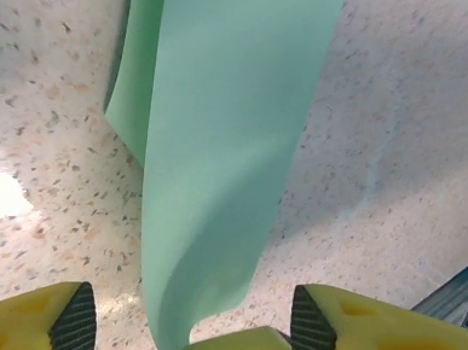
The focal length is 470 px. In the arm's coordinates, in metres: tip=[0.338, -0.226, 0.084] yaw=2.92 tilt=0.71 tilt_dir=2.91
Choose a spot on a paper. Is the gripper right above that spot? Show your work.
Paper: at (235, 86)
Spot straight below the gripper: (38, 163)
Error right in the image ≈ 0.080 m
Error up in the image ≈ 0.006 m
Image right, in the arm's axes = (cos(yaw), sin(yaw)) = (cos(2.92), sin(2.92)) = (-0.976, 0.220)
Image up, in the arm's axes = (-sin(yaw), cos(yaw)) = (-0.220, -0.976)
Move = error right × image right + error up × image up = 0.080 × (-0.976, 0.220) + 0.006 × (-0.220, -0.976) = (-0.079, 0.012) m
New position = tip + move = (0.338, -0.226) + (-0.079, 0.012) = (0.259, -0.214) m
Length of the move = √((-0.079)² + 0.012²) = 0.080 m
Lined up (within 0.02 m)? 0.080 ≥ 0.02, so no
